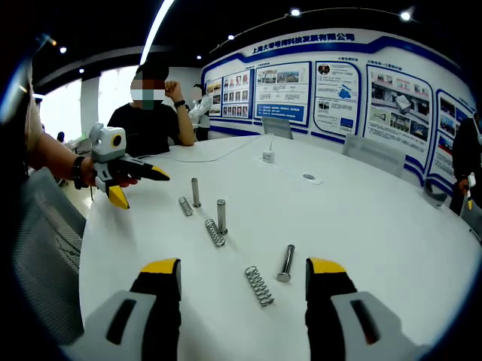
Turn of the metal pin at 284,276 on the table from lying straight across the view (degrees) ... 64
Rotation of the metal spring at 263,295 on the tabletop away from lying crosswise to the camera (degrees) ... 69
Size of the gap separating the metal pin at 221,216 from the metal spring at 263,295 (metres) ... 0.070
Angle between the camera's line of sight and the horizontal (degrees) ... 25
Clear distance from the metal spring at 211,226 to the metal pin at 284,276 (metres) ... 0.085
